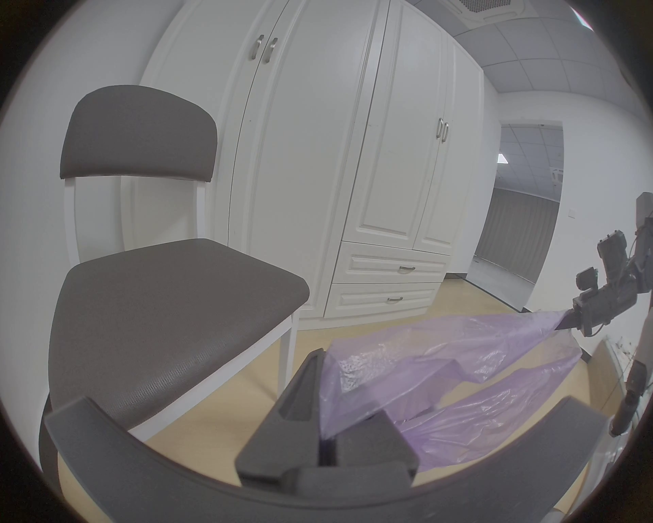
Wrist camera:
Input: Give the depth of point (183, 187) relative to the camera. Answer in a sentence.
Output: From where the picture was taken, point (183, 187) is about 40.9cm away.
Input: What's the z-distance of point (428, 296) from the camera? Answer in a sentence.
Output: The camera is separated from point (428, 296) by 102.4cm.
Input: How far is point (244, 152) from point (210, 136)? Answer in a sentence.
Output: The straight-line distance between point (244, 152) and point (210, 136) is 10.9cm.
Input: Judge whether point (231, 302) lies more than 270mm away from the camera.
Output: no
